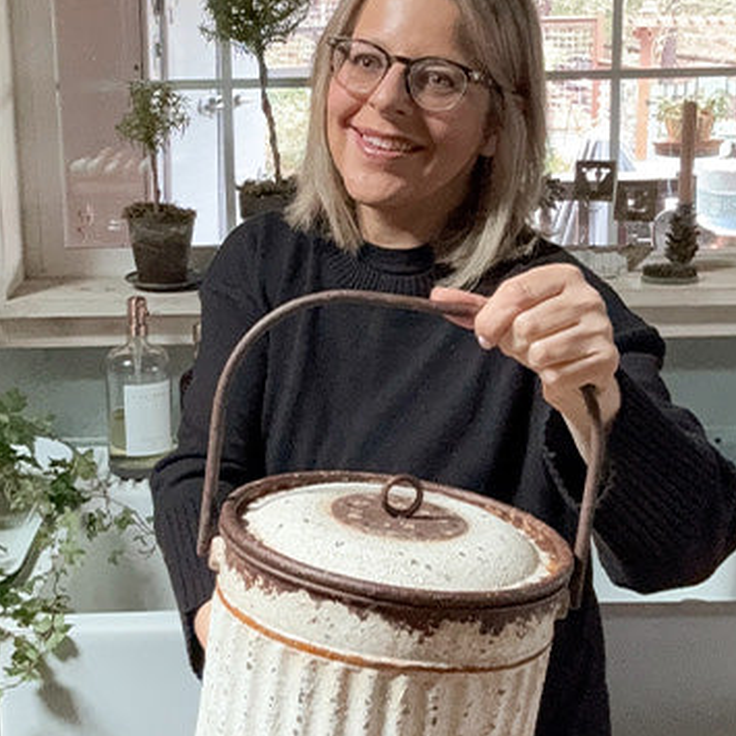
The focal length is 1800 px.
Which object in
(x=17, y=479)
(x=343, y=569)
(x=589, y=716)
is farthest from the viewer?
(x=17, y=479)

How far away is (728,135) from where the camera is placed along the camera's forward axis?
8.07ft

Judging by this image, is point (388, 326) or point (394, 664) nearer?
point (394, 664)

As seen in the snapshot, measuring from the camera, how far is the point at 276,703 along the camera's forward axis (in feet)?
3.61

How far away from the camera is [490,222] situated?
1587 millimetres

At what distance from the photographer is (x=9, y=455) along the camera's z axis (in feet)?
6.46

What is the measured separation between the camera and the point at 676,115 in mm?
2448

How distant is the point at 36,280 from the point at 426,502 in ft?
4.51

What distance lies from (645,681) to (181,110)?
3.49 feet

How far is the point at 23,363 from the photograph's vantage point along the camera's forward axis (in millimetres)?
2353

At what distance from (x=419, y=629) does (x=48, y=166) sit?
60.6 inches

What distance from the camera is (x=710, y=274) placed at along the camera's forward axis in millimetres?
2451

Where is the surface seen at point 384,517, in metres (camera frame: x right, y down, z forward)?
(0.01, 0.09, 1.13)

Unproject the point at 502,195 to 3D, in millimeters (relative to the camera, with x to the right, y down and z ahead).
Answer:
(118, -151, 1590)

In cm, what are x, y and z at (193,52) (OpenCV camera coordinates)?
(-23, -42, 242)

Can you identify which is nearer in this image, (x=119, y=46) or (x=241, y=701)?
(x=241, y=701)

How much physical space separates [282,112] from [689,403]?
67 cm

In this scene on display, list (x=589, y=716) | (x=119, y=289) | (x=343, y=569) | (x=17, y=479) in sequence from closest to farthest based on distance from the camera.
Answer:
(x=343, y=569) → (x=589, y=716) → (x=17, y=479) → (x=119, y=289)

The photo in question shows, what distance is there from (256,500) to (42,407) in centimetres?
125

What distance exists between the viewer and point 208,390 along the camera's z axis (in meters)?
1.59

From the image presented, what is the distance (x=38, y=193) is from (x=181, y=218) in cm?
24

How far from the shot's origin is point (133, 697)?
1.73 m

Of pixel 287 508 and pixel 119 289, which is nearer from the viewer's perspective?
pixel 287 508
